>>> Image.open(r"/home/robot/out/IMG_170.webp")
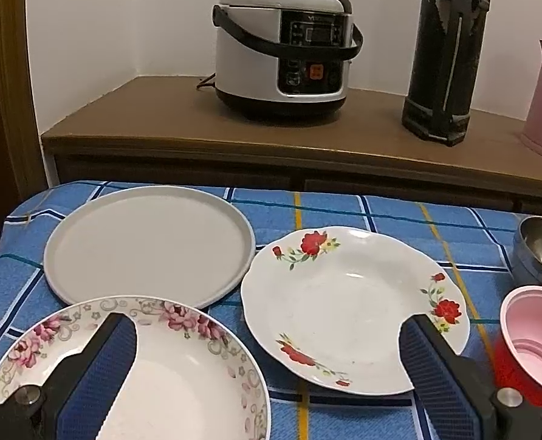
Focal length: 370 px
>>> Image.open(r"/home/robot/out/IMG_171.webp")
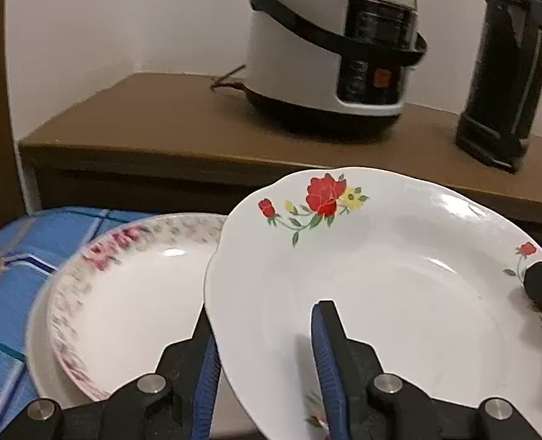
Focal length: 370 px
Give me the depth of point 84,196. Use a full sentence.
Along the camera's viewing axis, point 84,196 is 37.0 centimeters out.
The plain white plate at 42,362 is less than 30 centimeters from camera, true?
Yes.
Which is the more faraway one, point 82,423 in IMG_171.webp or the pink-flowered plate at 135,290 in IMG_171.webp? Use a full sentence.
Measured from the camera, the farther of point 82,423 in IMG_171.webp and the pink-flowered plate at 135,290 in IMG_171.webp is the pink-flowered plate at 135,290 in IMG_171.webp.
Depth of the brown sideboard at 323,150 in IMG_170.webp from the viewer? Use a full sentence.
The depth at the brown sideboard at 323,150 in IMG_170.webp is 46.4 centimeters.
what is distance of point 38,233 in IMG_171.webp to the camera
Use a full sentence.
The distance from the camera to point 38,233 in IMG_171.webp comes out to 27.1 centimeters.
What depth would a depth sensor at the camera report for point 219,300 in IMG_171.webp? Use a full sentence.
In camera coordinates, point 219,300 in IMG_171.webp has a depth of 11.2 centimeters.
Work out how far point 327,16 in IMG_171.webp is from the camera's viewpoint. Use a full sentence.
By my estimate, point 327,16 in IMG_171.webp is 33.7 centimeters from the camera.
